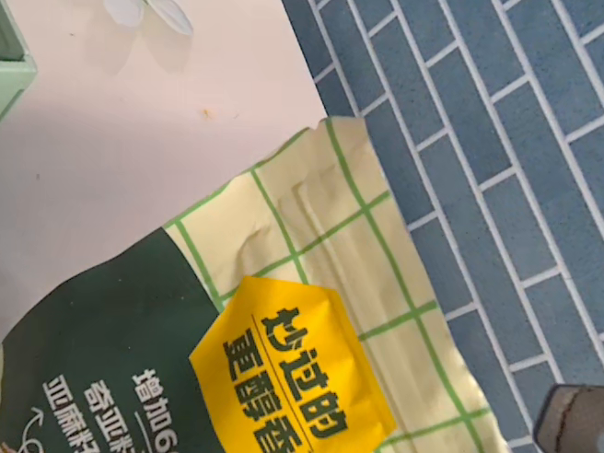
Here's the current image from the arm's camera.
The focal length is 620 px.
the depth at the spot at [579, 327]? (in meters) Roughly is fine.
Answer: 0.55 meters
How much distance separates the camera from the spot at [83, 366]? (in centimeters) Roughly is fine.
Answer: 16 centimeters
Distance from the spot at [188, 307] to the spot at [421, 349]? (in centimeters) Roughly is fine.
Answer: 6 centimeters
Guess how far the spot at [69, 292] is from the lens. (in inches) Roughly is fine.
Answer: 7 inches
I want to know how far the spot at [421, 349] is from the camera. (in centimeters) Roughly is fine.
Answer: 14 centimeters
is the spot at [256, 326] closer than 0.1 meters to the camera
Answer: no
